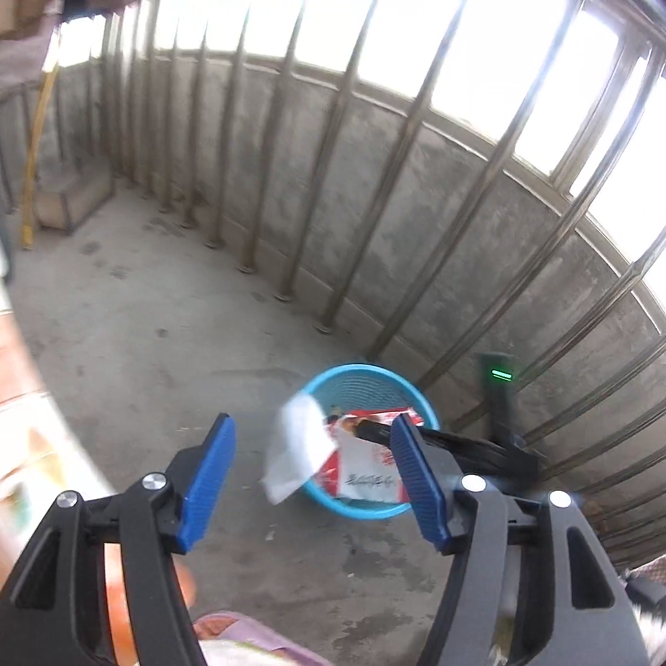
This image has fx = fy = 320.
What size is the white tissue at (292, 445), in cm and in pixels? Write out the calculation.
Real span ≈ 12.0 cm
Opposite edges: (264, 472), (325, 416)
Apparent span = √((325 − 264)² + (472 − 416)²) = 83 px
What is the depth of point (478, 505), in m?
0.064
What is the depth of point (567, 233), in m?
0.334
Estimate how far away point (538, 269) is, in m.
0.398
